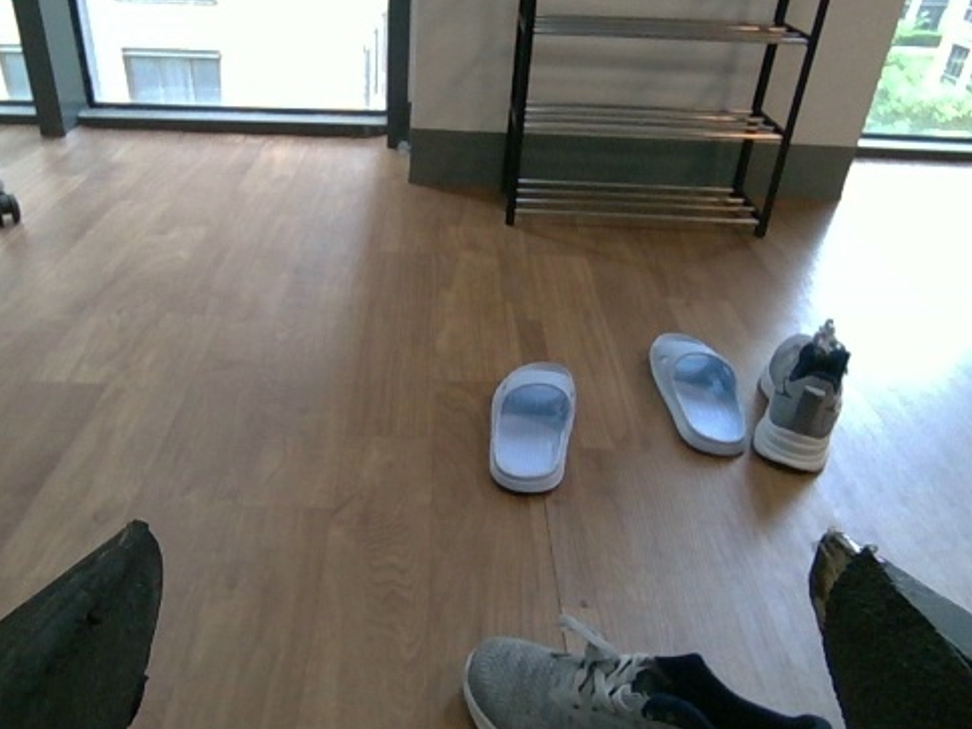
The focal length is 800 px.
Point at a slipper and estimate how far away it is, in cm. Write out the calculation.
Pixel: (535, 402)
Opposite edges: (493, 425), (571, 429)
Apparent size = sqrt((571 - 493)**2 + (429 - 425)**2) = 78 px
Physical size ~ 9.1 cm
Distance from the camera = focal length * physical size / apparent size = 800 * 9.1 / 78 = 93.3 cm
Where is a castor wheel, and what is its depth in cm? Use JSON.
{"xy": [3, 205], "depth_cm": 153.8}
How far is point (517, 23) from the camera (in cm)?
152.9
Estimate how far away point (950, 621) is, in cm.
8.1
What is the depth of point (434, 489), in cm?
87.0
